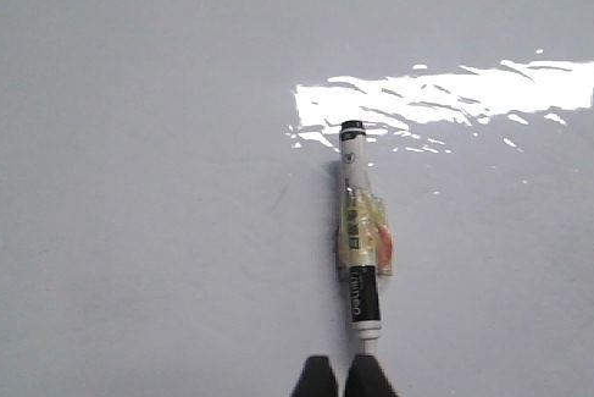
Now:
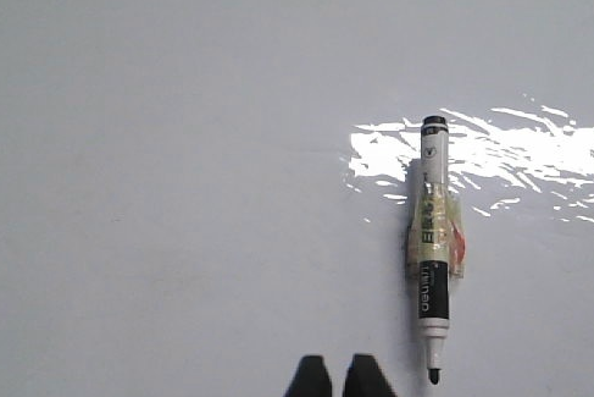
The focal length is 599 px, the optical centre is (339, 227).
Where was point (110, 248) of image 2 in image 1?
[41, 281]
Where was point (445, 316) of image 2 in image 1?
[377, 318]
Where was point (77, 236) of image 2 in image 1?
[6, 272]
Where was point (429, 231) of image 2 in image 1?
[355, 237]
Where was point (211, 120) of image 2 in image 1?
[132, 139]
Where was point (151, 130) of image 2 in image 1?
[71, 155]
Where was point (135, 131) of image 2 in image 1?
[55, 158]
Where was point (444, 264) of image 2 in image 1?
[372, 268]
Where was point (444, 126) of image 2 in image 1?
[361, 130]
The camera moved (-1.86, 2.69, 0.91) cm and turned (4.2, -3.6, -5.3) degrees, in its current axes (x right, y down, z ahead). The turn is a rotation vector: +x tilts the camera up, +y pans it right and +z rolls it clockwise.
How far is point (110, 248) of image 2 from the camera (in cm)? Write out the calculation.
Match in image 1: (41, 281)
Lens distortion: small
Corrected for the turn = (41, 281) rotated by (-4.2, 3.6, 5.3) degrees = (79, 298)
Shift in y = 298 - 248 = 50 px
Pixels from centre = 298 - 227 = 71 px
Depth = (focal length × move down - pixels from centre × move ahead) / shift = (599 × 2.69 - 71 × 0.91) / 50 = (1611.31 - 64.61) / 50 = 1546.7 / 50 = 30.9 cm
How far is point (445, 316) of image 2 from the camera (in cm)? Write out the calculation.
Match in image 1: (377, 318)
Lens distortion: small
Corrected for the turn = (377, 318) rotated by (-4.2, 3.6, 5.3) degrees = (405, 369)
Shift in y = 369 - 316 = 53 px
Pixels from centre = 369 - 227 = 142 px
Depth = (focal length × move down - pixels from centre × move ahead) / shift = (599 × 2.69 - 142 × 0.91) / 53 = (1611.31 - 129.22) / 53 = 1482.09 / 53 = 28.0 cm
